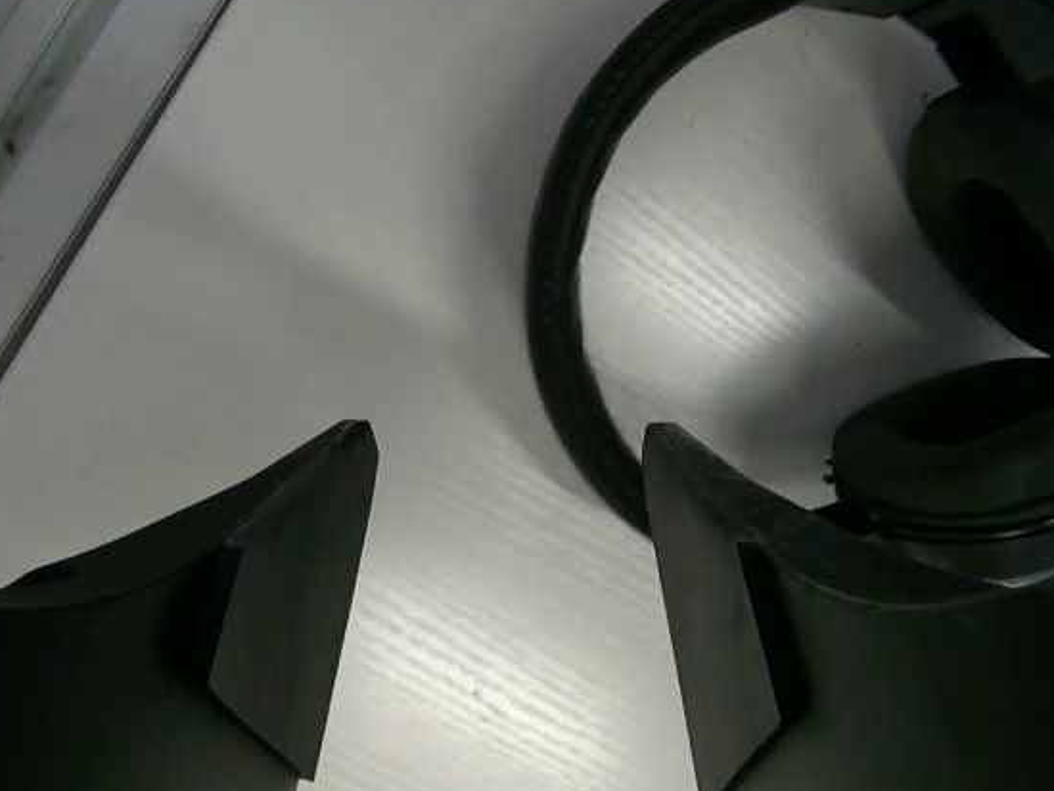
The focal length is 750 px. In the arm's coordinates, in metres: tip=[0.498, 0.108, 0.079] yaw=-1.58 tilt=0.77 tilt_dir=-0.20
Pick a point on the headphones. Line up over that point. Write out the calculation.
Headphones: pixel (999, 468)
Going straight down, the gripper lands at: (473, 382)
Error right in the image ≈ 0.112 m
Error up in the image ≈ -0.013 m
Image right, in the arm's axes = (cos(yaw), sin(yaw)) = (cos(-1.58), sin(-1.58)) = (-0.009, -1.000)
Image up, in the arm's axes = (-sin(yaw), cos(yaw)) = (1.000, -0.009)
Move = error right × image right + error up × image up = 0.112 × (-0.009, -1.000) + (-0.013) × (1.000, -0.009) = (-0.014, -0.112) m
Target = tip + move = (0.498, 0.108) + (-0.014, -0.112) = (0.484, -0.004) m
Length of the move = √((-0.014)² + (-0.112)²) = 0.113 m
Lined up already (within 0.02 m)? 0.113 ≥ 0.02, so no
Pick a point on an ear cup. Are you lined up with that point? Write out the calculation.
Ear cup: pixel (1024, 209)
Going straight down, the gripper lands at: (473, 382)
Error right in the image ≈ 0.123 m
Error up in the image ≈ 0.045 m
Image right, in the arm's axes = (cos(yaw), sin(yaw)) = (cos(-1.58), sin(-1.58)) = (-0.009, -1.000)
Image up, in the arm's axes = (-sin(yaw), cos(yaw)) = (1.000, -0.009)
Move = error right × image right + error up × image up = 0.123 × (-0.009, -1.000) + 0.045 × (1.000, -0.009) = (0.044, -0.123) m
Target = tip + move = (0.498, 0.108) + (0.044, -0.123) = (0.542, -0.015) m
Length of the move = √(0.044² + (-0.123)²) = 0.131 m
Lined up (within 0.02 m)? 0.131 ≥ 0.02, so no
